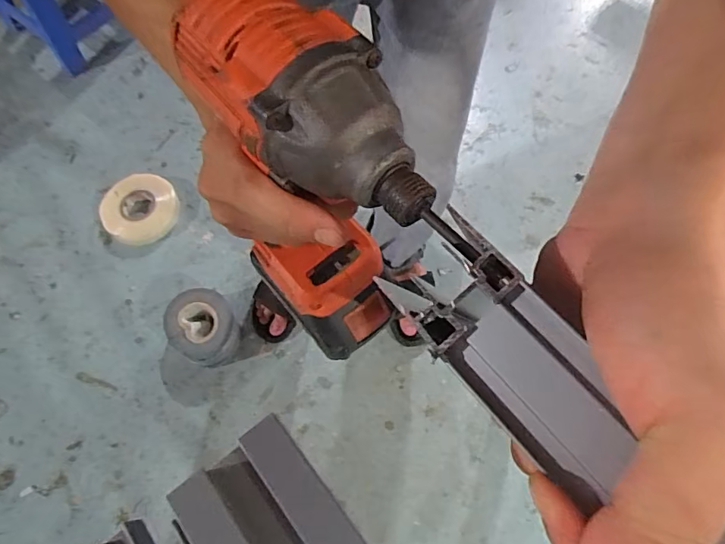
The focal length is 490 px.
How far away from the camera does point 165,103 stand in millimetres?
1289

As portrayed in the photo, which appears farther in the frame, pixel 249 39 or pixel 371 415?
pixel 371 415

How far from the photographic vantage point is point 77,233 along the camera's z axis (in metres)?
1.15

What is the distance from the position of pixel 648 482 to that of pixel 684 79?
0.509 ft

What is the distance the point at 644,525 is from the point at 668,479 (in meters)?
0.01

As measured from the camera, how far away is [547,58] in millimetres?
1394

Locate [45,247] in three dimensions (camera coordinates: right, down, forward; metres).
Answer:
(-0.760, -0.057, 1.131)

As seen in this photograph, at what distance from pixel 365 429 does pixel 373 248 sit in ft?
2.46

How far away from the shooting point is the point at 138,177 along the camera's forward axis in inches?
46.64

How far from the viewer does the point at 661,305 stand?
134mm

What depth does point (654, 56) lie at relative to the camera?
226 mm

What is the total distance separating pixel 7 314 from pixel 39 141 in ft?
1.57

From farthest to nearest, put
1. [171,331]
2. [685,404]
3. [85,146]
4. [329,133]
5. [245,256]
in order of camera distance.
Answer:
[85,146] → [245,256] → [171,331] → [329,133] → [685,404]

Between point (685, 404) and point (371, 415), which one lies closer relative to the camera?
point (685, 404)

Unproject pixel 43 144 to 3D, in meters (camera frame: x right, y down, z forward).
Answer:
(-0.842, -0.334, 1.240)

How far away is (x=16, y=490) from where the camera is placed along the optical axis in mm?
918

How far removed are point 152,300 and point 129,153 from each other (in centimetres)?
39.9

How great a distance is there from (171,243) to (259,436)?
1096mm

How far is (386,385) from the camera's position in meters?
1.05

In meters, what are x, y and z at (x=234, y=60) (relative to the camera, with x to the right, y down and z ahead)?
(-0.050, -0.082, 0.186)

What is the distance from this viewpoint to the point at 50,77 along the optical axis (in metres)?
1.30

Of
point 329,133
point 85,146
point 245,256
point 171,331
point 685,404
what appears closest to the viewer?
point 685,404

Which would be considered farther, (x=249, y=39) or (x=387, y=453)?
(x=387, y=453)
